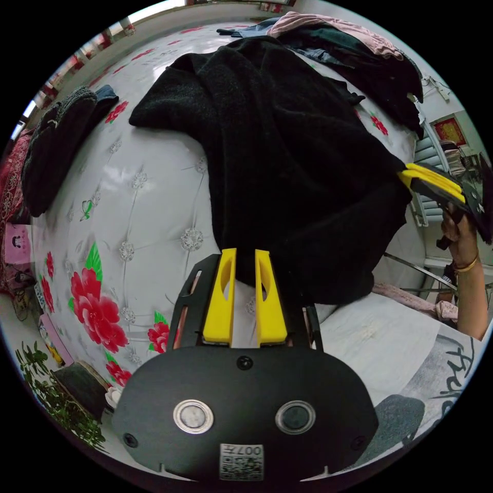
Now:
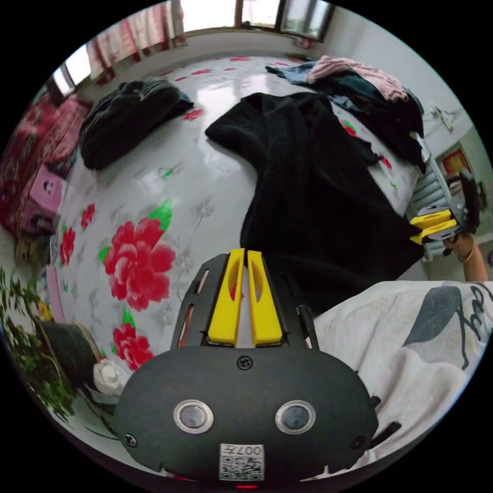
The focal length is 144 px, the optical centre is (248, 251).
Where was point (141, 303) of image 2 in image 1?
[113, 347]
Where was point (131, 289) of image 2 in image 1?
[101, 335]
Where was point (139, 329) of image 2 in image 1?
[121, 365]
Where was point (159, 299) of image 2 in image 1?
[124, 344]
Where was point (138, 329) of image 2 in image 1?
[120, 365]
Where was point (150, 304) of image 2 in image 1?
[119, 347]
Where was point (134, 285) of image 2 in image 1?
[102, 332]
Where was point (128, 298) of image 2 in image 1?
[103, 342]
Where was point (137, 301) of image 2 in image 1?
[109, 345]
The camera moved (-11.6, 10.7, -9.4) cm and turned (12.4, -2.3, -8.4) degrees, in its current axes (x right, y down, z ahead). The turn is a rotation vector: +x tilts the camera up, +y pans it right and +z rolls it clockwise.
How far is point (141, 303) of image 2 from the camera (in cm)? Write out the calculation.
Match in image 1: (113, 347)
Lens distortion: too large to triangulate
Depth ≈ 26.3 cm
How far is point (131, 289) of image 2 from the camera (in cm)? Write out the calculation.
Match in image 1: (101, 335)
Lens distortion: too large to triangulate
Depth ≈ 26.5 cm
